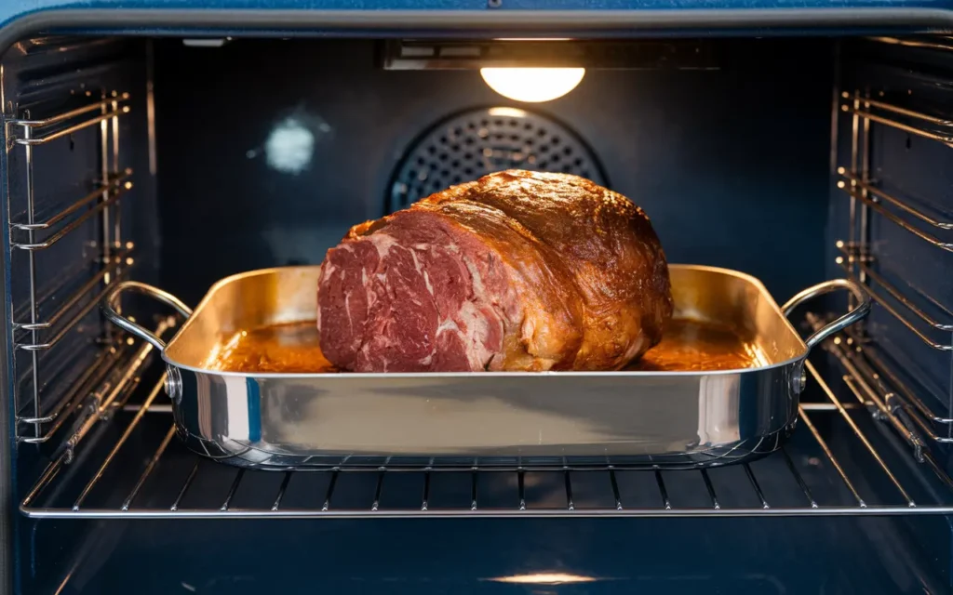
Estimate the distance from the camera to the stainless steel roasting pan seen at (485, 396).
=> 100 cm
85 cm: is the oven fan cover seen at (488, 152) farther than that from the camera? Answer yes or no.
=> Yes
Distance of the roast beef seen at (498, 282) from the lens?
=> 107 cm
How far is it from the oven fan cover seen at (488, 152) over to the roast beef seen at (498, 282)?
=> 24 cm
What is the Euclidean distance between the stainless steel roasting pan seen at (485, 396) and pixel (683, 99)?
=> 37 cm
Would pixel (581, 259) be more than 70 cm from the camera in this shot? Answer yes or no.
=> Yes
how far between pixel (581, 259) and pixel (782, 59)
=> 26 cm
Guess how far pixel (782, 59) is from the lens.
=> 127 cm
